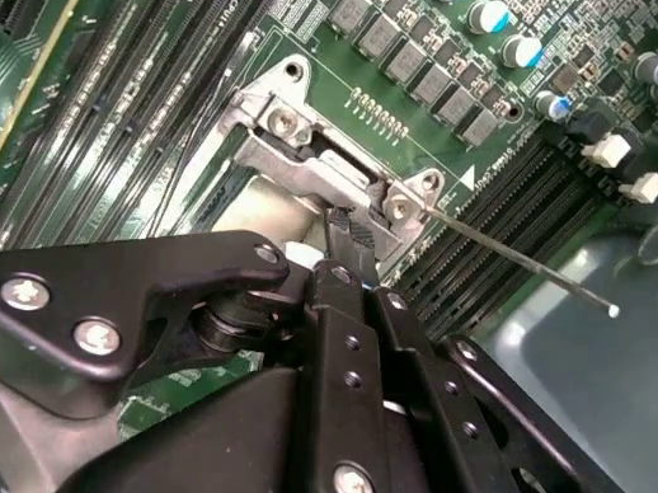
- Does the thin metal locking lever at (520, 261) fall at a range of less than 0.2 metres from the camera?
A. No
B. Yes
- B
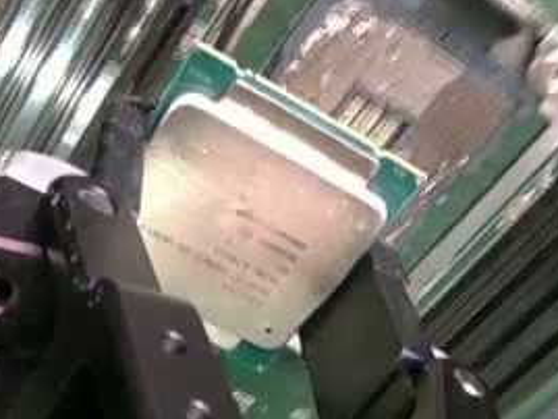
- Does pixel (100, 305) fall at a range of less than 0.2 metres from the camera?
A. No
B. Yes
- B
